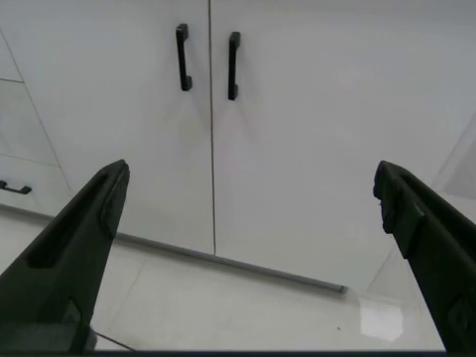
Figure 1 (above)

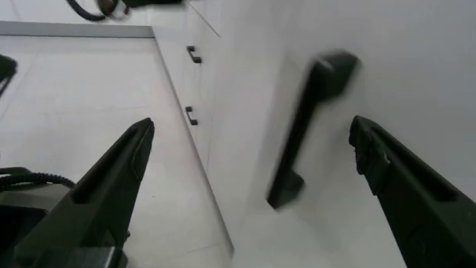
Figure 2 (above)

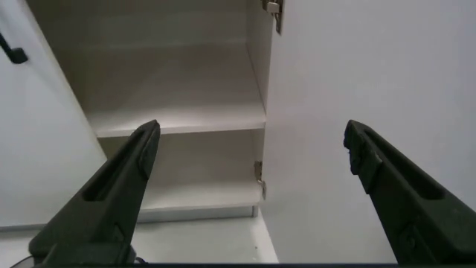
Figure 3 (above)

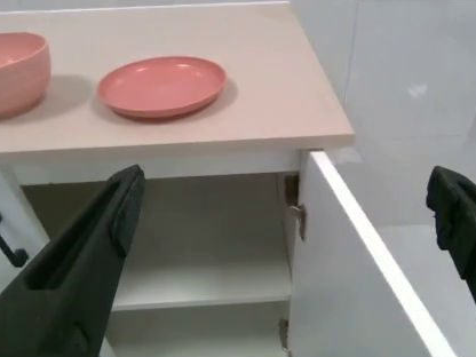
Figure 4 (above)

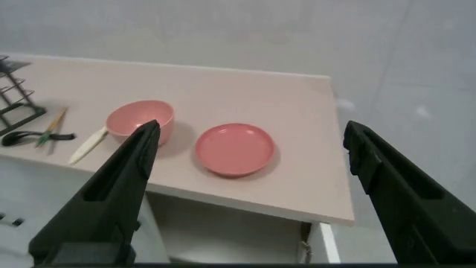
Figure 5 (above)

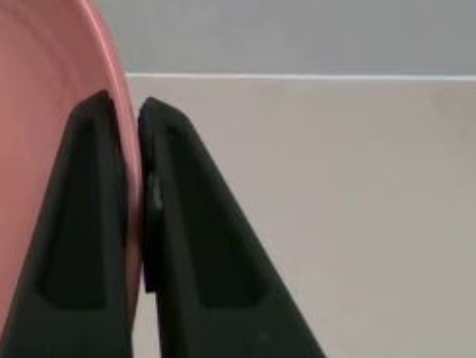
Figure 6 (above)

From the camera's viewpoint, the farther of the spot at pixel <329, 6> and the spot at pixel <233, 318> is the spot at pixel <329, 6>.
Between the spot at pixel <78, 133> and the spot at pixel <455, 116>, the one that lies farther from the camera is the spot at pixel <455, 116>.
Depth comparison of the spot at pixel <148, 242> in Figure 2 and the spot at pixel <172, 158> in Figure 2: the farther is the spot at pixel <172, 158> in Figure 2.
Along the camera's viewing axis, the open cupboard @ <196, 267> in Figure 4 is 72.4 cm out.
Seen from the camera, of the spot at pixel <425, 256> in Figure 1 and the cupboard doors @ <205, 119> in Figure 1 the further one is the cupboard doors @ <205, 119> in Figure 1.
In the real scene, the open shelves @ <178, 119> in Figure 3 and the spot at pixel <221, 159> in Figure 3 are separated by 29.3 cm, point to point.
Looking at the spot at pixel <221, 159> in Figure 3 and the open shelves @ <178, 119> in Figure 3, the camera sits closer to the open shelves @ <178, 119> in Figure 3.
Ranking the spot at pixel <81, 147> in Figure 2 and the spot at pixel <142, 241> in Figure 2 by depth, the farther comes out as the spot at pixel <81, 147> in Figure 2.
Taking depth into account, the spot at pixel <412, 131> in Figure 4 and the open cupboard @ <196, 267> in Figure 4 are 80.4 cm apart.
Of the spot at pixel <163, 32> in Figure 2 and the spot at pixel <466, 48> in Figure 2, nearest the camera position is the spot at pixel <466, 48> in Figure 2.
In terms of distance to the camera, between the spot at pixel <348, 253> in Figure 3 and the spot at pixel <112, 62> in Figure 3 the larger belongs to the spot at pixel <112, 62> in Figure 3.
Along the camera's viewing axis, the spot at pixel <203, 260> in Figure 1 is 95.0 cm out.
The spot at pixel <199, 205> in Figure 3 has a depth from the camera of 67.4 cm.
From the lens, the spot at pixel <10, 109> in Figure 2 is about 115.1 cm away.
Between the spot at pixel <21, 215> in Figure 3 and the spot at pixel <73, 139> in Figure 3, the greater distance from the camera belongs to the spot at pixel <21, 215> in Figure 3.
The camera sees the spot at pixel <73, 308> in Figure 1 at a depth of 7.9 cm.
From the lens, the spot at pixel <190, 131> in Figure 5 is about 59.7 cm away.
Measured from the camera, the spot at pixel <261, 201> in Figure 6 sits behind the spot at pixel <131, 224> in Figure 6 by 45.8 cm.
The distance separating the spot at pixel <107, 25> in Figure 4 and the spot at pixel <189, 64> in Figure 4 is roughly 33.1 cm.
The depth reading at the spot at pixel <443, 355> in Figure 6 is 43.3 cm.
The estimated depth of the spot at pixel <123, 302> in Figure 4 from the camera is 67.8 cm.
